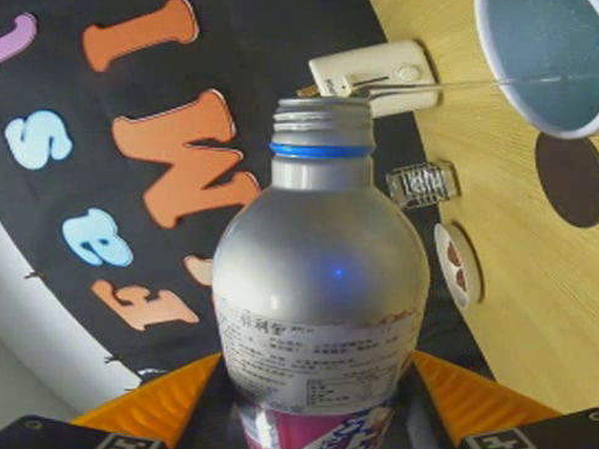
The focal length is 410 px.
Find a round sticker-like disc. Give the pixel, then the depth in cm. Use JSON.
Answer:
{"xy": [457, 262], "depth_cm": 64.9}

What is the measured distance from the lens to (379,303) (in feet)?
0.306

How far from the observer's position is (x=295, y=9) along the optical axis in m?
0.676

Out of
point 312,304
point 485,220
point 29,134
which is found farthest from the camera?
point 29,134

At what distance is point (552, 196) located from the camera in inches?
11.97

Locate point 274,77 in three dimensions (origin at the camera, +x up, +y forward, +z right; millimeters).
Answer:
(337, 760, -51)

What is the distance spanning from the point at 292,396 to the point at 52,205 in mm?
1028

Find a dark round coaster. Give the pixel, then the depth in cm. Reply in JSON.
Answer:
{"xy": [572, 178], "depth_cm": 26.2}

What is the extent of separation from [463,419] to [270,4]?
79.9 cm

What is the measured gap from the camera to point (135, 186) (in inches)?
35.05

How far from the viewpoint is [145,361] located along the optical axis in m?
1.282

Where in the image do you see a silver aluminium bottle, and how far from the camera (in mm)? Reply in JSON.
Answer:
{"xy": [321, 280], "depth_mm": 91}

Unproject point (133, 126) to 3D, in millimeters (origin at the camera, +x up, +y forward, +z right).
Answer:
(241, 803, -361)

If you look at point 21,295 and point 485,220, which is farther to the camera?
point 21,295

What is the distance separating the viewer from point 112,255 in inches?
39.56

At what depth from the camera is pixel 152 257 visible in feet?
3.331

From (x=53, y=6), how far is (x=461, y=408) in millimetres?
962

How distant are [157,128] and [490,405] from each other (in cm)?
85.2

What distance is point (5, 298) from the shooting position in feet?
3.783

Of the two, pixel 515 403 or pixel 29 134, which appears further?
pixel 29 134
